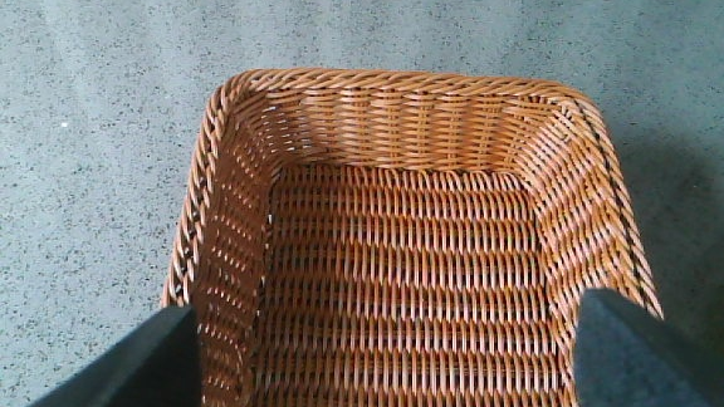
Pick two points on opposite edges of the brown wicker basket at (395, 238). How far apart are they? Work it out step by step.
Real size: about 24.1 cm
Edge pixels: (165, 288), (651, 288)
Apparent size = 651 - 165 = 486 px
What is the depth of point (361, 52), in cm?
50.3
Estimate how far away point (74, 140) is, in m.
0.424
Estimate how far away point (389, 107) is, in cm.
39.7
